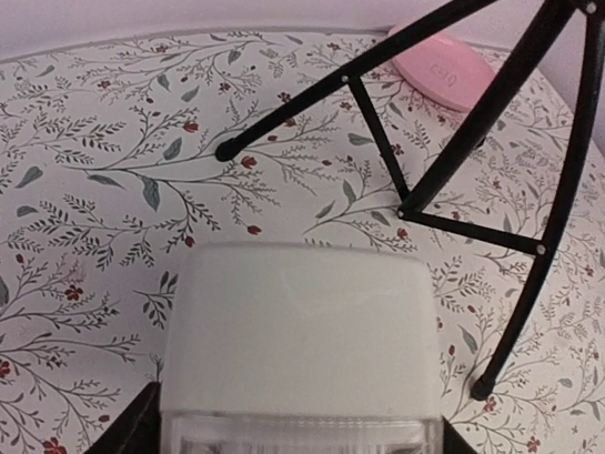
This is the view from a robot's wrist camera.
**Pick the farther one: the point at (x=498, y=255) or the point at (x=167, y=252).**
point at (x=498, y=255)

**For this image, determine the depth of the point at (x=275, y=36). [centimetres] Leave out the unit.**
48.1

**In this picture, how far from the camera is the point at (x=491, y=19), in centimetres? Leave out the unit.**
59.7

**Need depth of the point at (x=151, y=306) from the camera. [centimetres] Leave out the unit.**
27.6

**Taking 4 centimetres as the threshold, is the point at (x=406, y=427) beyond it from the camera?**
Yes

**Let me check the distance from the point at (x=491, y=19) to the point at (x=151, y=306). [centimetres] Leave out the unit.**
74.5

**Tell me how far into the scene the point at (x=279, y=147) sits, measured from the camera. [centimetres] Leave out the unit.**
38.2

